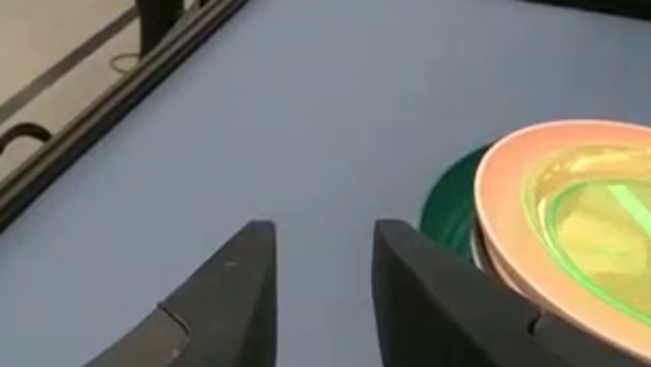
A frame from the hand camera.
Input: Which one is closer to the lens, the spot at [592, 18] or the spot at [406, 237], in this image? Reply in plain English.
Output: In the depth comparison of the spot at [592, 18] and the spot at [406, 237], the closer one is the spot at [406, 237].
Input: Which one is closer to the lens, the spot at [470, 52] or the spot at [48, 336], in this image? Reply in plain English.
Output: In the depth comparison of the spot at [470, 52] and the spot at [48, 336], the closer one is the spot at [48, 336].
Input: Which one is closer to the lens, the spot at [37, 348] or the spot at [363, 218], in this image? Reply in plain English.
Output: In the depth comparison of the spot at [37, 348] and the spot at [363, 218], the closer one is the spot at [37, 348].
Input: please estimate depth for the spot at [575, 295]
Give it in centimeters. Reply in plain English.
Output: In this image, the depth of the spot at [575, 295] is roughly 33.3cm.
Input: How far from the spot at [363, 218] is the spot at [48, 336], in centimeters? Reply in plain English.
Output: Between the spot at [48, 336] and the spot at [363, 218], the distance is 21.2cm.
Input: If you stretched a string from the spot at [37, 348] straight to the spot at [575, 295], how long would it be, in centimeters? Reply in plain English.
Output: In the real scene, the spot at [37, 348] and the spot at [575, 295] are separated by 28.5cm, point to point.
